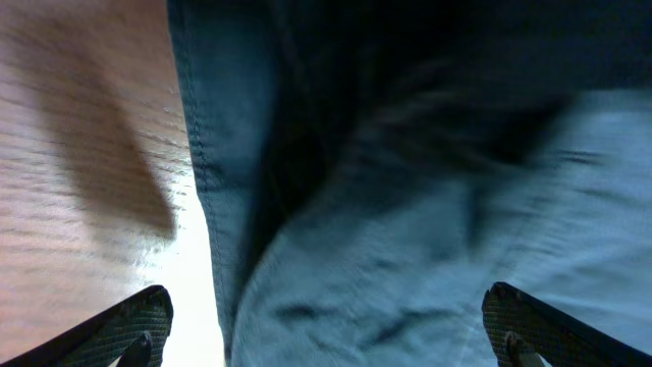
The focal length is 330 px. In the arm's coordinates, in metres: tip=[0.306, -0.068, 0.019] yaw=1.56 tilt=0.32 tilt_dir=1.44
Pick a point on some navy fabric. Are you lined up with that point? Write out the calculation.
Navy fabric: at (368, 236)
Going straight down, the gripper lands at: (300, 239)
Gap right in the image ≈ 0.027 m
Gap up in the image ≈ -0.004 m
Image right, in the arm's axes = (cos(yaw), sin(yaw)) = (cos(1.56), sin(1.56)) = (0.011, 1.000)
Image up, in the arm's axes = (-sin(yaw), cos(yaw)) = (-1.000, 0.011)
Move = gap right × image right + gap up × image up = 0.027 × (0.011, 1.000) + (-0.004) × (-1.000, 0.011) = (0.004, 0.027) m
New position = tip + move = (0.306, -0.068) + (0.004, 0.027) = (0.310, -0.041) m
Length of the move = √(0.004² + 0.027²) = 0.027 m
Lined up (within 0.02 m)? 0.027 ≥ 0.02, so no
